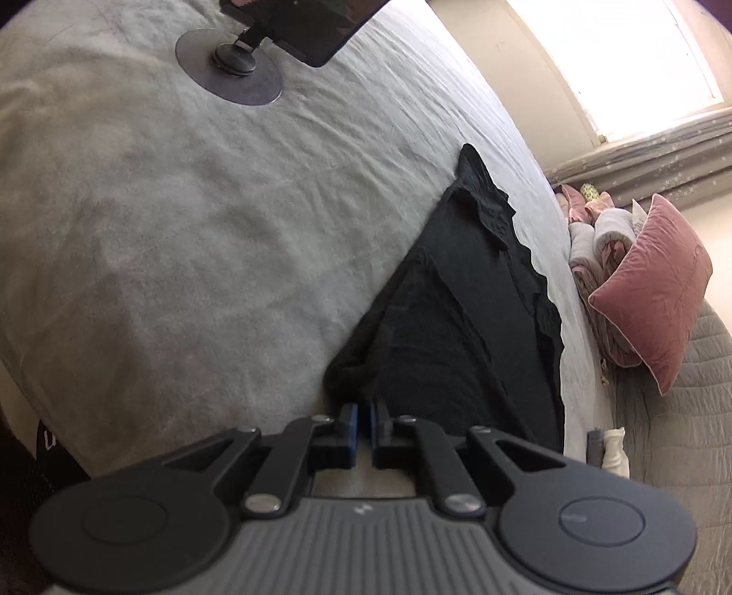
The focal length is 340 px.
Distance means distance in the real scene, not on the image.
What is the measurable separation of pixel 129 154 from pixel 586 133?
2761 millimetres

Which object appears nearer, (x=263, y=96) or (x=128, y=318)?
(x=128, y=318)

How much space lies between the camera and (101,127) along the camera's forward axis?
9.3 cm

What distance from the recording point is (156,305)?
101 mm

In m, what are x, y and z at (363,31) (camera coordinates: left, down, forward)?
(0.000, -0.389, 0.334)

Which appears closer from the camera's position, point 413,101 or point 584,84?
point 413,101

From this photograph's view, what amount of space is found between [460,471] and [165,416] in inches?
3.59

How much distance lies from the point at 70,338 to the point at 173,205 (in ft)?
0.215

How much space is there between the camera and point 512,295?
37.8 cm

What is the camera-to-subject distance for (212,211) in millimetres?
129

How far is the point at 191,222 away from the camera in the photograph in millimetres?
119

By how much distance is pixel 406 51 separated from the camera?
1.393ft

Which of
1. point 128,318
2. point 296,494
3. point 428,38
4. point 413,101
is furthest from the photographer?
point 428,38

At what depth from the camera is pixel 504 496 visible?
0.227 feet

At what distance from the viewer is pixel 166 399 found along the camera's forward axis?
0.097 m

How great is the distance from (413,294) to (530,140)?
254.1 cm

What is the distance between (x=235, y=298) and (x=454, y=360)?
15.3 centimetres

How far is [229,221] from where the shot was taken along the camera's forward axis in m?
0.135

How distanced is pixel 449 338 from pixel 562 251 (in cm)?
91.2

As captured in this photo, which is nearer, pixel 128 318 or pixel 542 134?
pixel 128 318

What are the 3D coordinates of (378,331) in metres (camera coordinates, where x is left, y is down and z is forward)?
(-0.008, 0.005, 0.179)

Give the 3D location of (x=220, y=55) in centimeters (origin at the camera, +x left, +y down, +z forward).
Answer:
(9.2, -17.1, 15.4)

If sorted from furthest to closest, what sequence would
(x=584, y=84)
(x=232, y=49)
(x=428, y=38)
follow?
(x=584, y=84) > (x=428, y=38) > (x=232, y=49)
